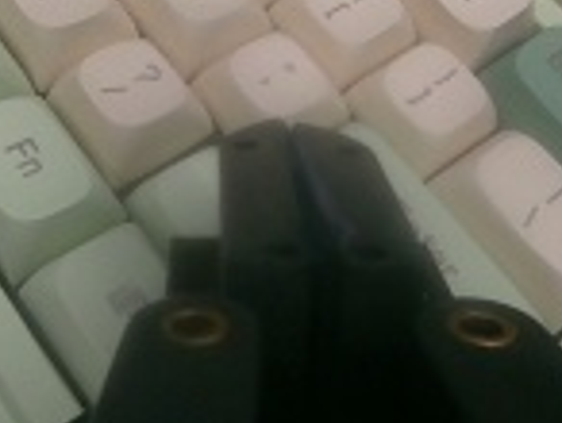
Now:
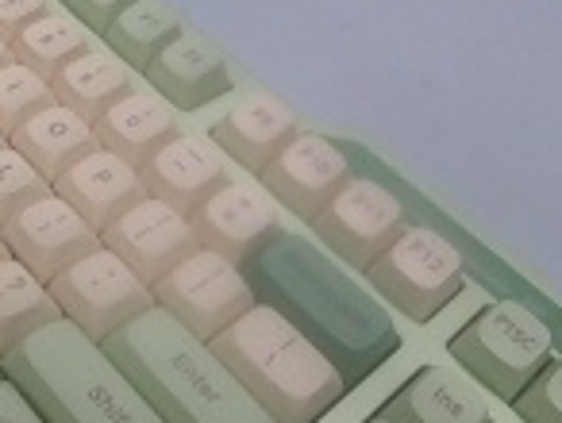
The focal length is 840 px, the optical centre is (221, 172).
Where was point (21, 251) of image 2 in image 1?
[154, 27]
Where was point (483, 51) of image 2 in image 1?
out of view
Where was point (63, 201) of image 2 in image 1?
out of view
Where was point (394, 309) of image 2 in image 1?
out of view
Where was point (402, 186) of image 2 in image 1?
out of view
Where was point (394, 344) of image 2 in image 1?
out of view
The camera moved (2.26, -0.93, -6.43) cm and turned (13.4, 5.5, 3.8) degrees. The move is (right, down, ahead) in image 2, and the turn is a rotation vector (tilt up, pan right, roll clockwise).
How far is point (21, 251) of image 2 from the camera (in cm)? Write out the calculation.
Same point in image 1: (154, 27)
Lens distortion: small
Without the rotation = (154, 27) rotated by (-13.4, -5.5, -3.8) degrees = (70, 232)
Parallax in x = 70 - 21 = 49 px
Pixels from centre = 70 - 221 = -151 px
Depth = (focal length * move right - pixels from centre * move ahead) / parallax = (840 * 2.26 - (-151) * (-6.43)) / 49 = (1898.4 - 970.93) / 49 = 927.47 / 49 = 18.9 cm
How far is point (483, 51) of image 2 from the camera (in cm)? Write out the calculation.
Same point in image 1: out of view, so can't triangulate
Estimated depth ≈ 35.1 cm
